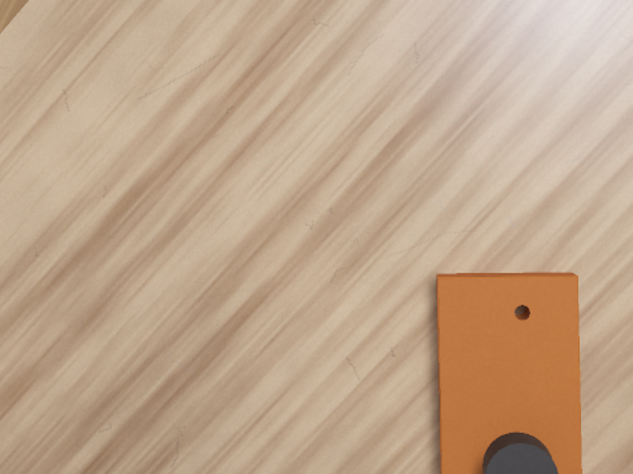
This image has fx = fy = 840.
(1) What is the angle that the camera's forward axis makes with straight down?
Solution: 8 degrees
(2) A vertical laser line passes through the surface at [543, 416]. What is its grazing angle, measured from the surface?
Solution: 90 degrees
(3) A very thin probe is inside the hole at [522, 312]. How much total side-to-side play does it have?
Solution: 0.005 metres
